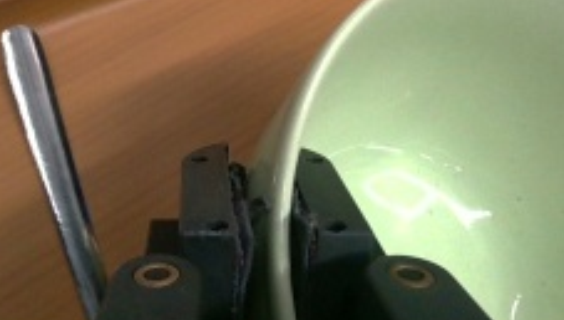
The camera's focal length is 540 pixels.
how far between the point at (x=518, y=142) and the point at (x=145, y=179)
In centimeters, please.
9.5

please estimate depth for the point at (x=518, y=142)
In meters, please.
0.144

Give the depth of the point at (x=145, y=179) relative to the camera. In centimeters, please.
14.0

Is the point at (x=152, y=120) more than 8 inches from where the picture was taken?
no

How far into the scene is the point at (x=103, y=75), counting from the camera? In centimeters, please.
14.4

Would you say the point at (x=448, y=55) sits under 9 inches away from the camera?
yes

